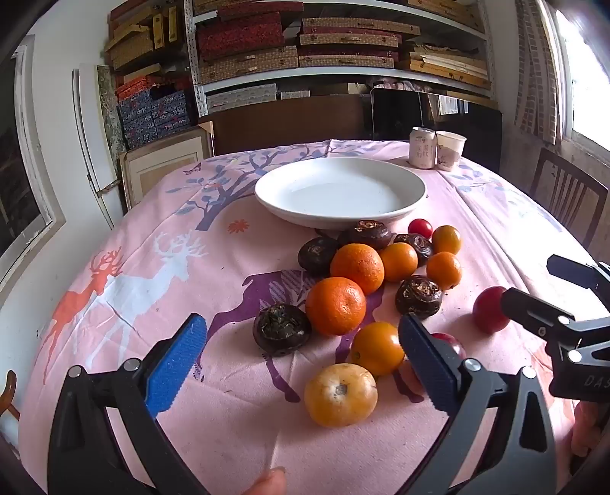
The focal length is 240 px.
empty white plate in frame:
yes
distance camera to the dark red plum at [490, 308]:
140 millimeters
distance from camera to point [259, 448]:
107 millimeters
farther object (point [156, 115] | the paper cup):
point [156, 115]
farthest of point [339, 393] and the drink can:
the drink can
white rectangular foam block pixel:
not visible
